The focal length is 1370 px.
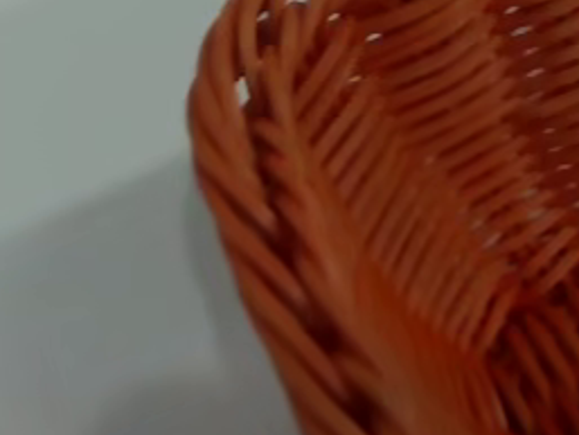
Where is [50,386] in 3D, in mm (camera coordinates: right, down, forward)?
(-64, 46, 369)

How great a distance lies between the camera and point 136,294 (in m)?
0.378

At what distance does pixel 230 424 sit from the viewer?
1.179 ft

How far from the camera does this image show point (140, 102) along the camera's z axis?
0.407 m

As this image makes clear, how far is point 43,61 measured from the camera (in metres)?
0.418

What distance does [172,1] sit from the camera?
1.389 feet

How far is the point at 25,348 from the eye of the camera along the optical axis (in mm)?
375

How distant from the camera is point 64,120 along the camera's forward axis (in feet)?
1.336

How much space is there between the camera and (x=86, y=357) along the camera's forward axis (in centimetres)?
37.2

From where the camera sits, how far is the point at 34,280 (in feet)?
1.260
